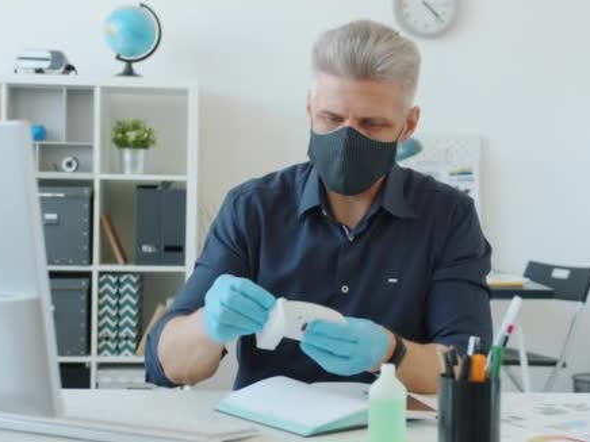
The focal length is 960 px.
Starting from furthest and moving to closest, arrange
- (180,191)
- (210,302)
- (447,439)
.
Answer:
(180,191)
(210,302)
(447,439)

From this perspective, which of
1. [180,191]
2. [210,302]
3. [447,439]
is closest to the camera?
[447,439]

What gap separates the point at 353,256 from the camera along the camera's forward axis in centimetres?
183

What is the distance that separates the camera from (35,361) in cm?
112

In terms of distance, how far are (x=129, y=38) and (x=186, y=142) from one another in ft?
1.68

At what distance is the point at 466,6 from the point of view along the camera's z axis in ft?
13.4

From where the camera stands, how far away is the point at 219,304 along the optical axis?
1.42 metres

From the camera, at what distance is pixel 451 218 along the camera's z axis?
1879 millimetres

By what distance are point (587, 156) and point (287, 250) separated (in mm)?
2657

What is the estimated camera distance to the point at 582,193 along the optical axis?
4.15 meters

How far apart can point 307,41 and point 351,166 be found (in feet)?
7.64

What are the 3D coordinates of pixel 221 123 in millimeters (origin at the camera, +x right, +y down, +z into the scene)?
(-308, -406, 4022)

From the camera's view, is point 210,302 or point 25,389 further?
point 210,302

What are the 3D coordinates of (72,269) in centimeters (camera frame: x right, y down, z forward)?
(-84, 18, 366)

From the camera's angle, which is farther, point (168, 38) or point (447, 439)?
point (168, 38)

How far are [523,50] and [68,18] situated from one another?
1913mm

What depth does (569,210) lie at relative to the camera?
4151 millimetres

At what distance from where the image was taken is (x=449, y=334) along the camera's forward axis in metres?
1.75

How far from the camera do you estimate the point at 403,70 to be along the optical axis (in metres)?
1.75

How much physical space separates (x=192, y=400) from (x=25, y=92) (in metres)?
2.64

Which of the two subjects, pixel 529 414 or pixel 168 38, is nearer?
pixel 529 414

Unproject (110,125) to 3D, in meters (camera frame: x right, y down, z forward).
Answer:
(-0.75, -0.39, 3.93)

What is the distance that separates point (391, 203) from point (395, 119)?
0.54 ft
